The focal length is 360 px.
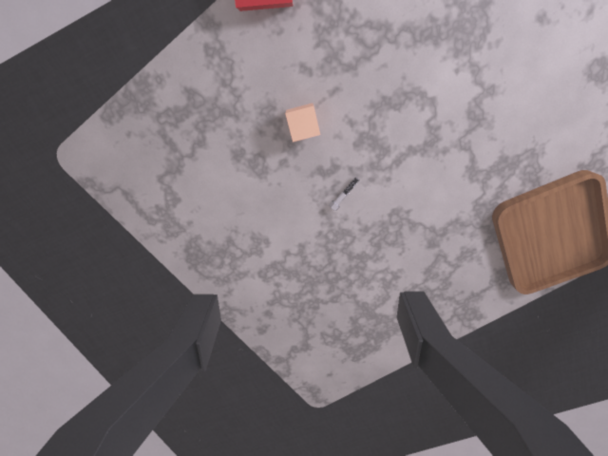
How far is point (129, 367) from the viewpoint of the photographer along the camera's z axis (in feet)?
1.448

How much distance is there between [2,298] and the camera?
1.295 meters

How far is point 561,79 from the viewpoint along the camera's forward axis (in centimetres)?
30.7

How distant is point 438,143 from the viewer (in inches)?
12.96

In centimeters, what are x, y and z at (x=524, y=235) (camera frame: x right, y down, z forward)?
(22.6, 0.7, 36.6)

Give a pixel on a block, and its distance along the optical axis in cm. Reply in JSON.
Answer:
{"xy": [302, 122], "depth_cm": 29.7}

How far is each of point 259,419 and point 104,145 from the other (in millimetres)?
388

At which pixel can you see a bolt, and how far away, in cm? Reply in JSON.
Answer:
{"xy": [343, 195], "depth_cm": 34.1}

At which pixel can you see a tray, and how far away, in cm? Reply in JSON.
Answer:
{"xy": [554, 232], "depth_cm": 36.5}

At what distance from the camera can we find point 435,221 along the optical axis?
0.362m

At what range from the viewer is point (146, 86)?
0.306 m

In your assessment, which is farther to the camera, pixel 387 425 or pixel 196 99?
pixel 387 425

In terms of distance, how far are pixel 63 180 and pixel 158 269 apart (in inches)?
4.86

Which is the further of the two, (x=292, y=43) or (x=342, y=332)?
(x=342, y=332)

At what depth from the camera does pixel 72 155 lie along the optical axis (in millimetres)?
330

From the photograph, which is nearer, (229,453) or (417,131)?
(417,131)

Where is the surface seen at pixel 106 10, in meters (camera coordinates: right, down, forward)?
(-0.156, -0.172, 0.283)

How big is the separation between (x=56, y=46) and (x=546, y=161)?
0.443m

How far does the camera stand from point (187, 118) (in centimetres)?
31.8

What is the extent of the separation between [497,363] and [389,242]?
22.7 cm
